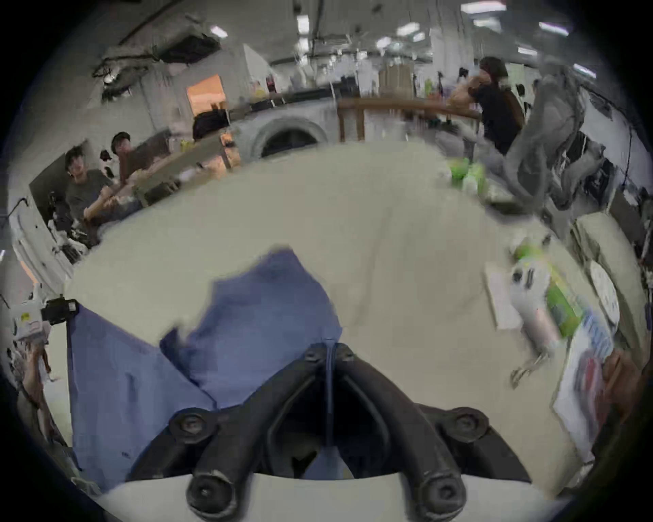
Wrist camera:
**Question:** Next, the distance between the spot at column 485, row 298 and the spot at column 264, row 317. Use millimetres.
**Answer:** 291

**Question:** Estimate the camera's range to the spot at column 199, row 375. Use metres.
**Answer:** 0.163

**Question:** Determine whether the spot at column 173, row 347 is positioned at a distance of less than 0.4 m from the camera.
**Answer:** Yes

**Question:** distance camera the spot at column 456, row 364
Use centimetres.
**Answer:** 16.0

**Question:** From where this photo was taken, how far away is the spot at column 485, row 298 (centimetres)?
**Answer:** 20.3

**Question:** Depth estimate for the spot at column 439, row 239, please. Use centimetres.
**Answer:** 29.4

